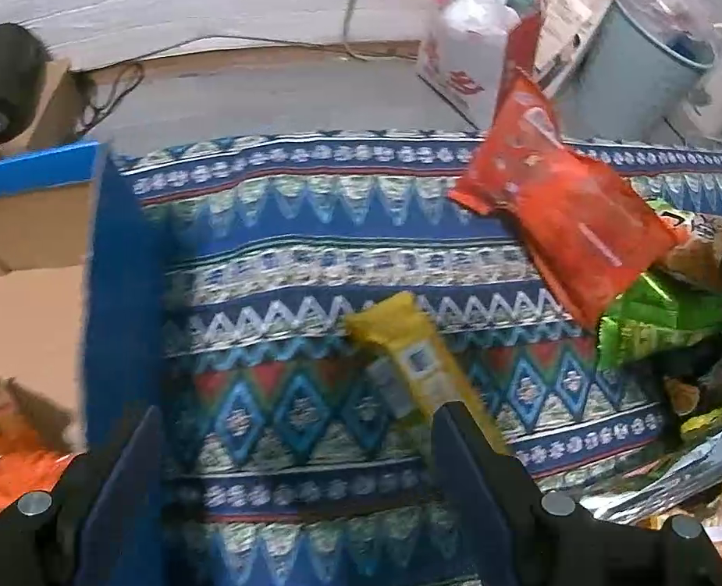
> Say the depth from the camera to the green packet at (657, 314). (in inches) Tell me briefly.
10.6 inches, roughly.
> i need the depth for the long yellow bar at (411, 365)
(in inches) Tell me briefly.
About 9.4 inches from the camera.
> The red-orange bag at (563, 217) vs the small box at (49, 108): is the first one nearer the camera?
Yes.
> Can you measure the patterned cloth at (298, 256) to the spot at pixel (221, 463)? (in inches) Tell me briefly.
About 4.9 inches apart.
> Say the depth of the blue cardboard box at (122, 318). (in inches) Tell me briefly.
Depth: 7.7 inches.
